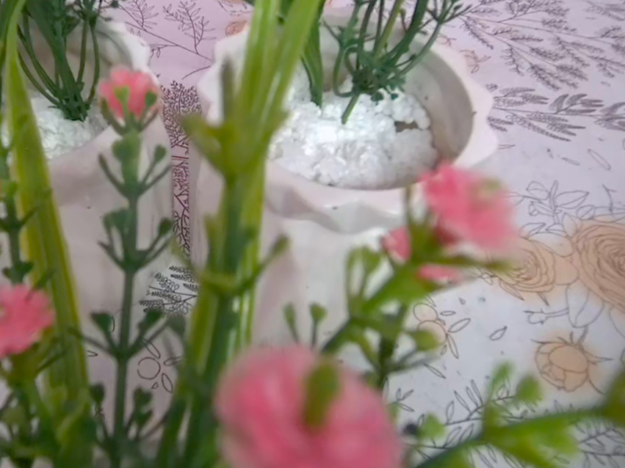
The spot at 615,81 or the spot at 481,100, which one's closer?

spot at 481,100

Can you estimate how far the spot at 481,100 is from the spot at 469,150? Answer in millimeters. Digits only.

19

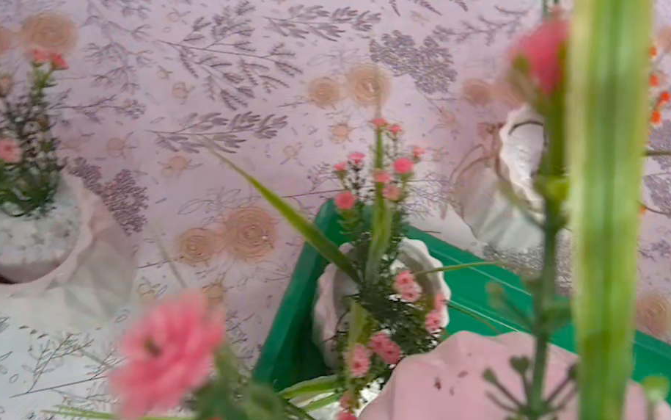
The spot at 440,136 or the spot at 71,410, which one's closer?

spot at 71,410

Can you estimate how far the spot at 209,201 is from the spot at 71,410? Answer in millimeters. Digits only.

170

